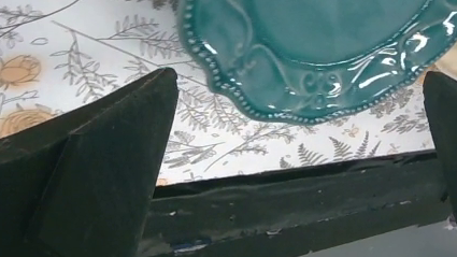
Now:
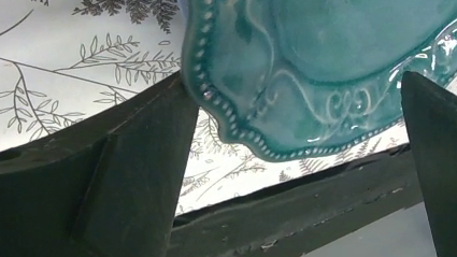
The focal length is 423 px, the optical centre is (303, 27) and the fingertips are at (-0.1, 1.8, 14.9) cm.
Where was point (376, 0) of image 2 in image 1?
[339, 0]
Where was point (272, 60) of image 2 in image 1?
[250, 35]
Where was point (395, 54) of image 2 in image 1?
[362, 46]
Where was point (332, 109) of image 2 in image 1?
[306, 85]
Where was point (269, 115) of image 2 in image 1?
[248, 77]
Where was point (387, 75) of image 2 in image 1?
[357, 64]
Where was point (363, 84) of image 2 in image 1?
[335, 68]
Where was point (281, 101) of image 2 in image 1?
[258, 69]
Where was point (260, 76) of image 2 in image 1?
[238, 43]
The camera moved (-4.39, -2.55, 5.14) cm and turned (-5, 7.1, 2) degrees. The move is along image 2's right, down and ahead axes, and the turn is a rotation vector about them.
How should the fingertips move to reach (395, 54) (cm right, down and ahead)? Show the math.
Same point in image 1: (362, 46)
Lens distortion: small
With the camera's turn undone = (362, 46) rotated by (5, -7.1, -2) degrees = (309, 8)
Shift in x = 309 - 395 = -86 px
Pixels from centre = 309 - 303 = 6 px
Depth = (focal length × move right - pixels from centre × move ahead) / shift = (423 × (-4.39) - 6 × 5.14) / (-86) = (-1856.97 - 30.84) / (-86) = -1887.81 / (-86) = 22.0 cm
Right of the camera = (x - centre x) × depth / focal length = (395 - 303) × 22.0 / 423 = 4.8 cm
Down from the camera = (y - centre y) × depth / focal length = (54 - 27) × 22.0 / 423 = 1.4 cm
Offset = (right, down, depth) - fingertips = (4.8, 1.4, 22.0) - (-0.1, 1.8, 14.9) = (4.9, -0.4, 7.1) cm
Between the fingers? no
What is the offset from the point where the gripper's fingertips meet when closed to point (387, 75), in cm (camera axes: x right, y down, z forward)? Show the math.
Same point in image 1: (357, 64)
Lens distortion: small
With the camera's turn undone = (357, 64) rotated by (5, -7.1, -2) degrees = (305, 26)
Shift in x = 305 - 387 = -82 px
Pixels from centre = 305 - 303 = 2 px
Depth = (focal length × move right - pixels from centre × move ahead) / shift = (423 × (-4.39) - 2 × 5.14) / (-82) = (-1856.97 - 10.28) / (-82) = -1867.25 / (-82) = 22.8 cm
Right of the camera = (x - centre x) × depth / focal length = (387 - 303) × 22.8 / 423 = 4.5 cm
Down from the camera = (y - centre y) × depth / focal length = (75 - 27) × 22.8 / 423 = 2.6 cm
Offset = (right, down, depth) - fingertips = (4.5, 2.6, 22.8) - (-0.1, 1.8, 14.9) = (4.6, 0.8, 7.9) cm
Between the fingers? no
